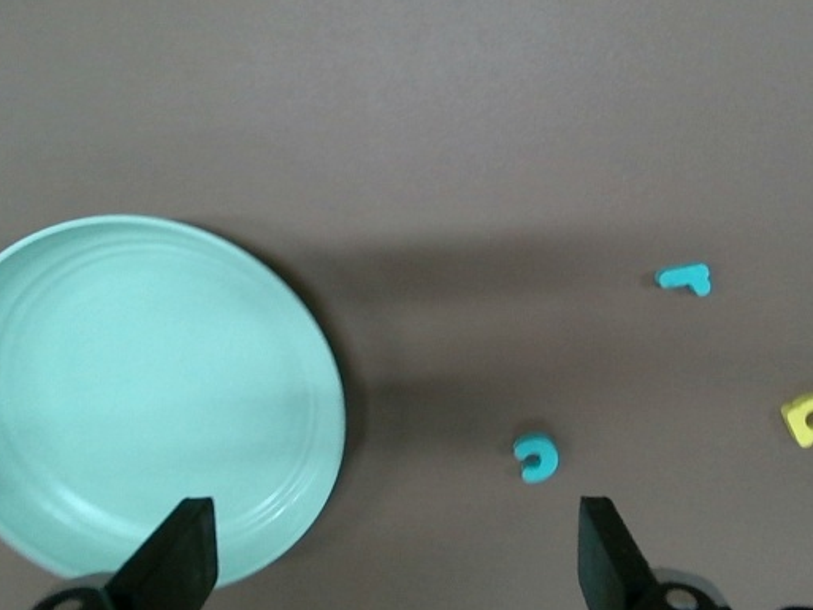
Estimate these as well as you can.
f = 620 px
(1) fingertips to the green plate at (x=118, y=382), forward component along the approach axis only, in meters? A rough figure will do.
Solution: 0.15
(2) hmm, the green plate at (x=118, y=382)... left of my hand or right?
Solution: left
